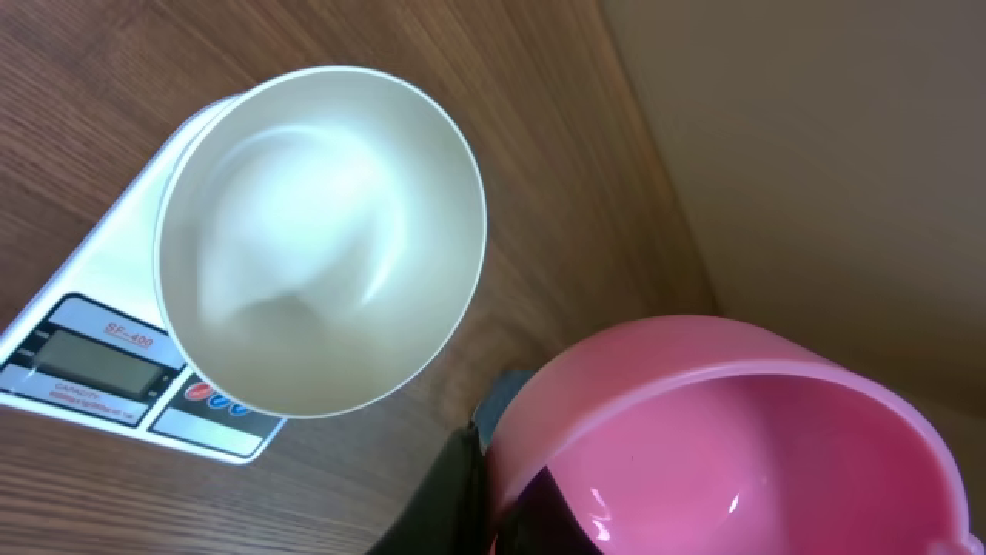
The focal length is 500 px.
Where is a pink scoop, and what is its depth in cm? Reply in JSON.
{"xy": [720, 446], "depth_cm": 11.2}
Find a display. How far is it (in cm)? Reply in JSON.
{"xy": [73, 356], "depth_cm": 24.3}
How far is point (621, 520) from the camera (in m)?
0.111
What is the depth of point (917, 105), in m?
0.380
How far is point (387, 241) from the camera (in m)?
0.322
